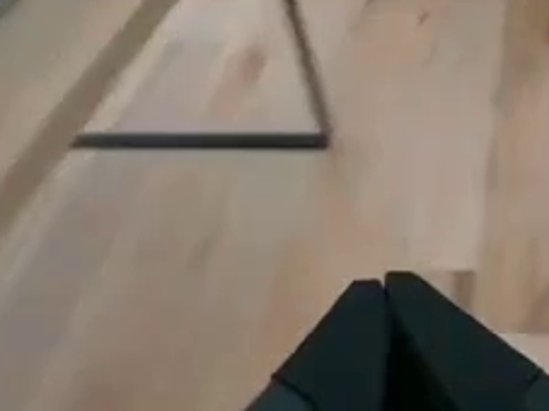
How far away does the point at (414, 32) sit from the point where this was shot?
18.3 inches

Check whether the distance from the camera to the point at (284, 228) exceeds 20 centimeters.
yes

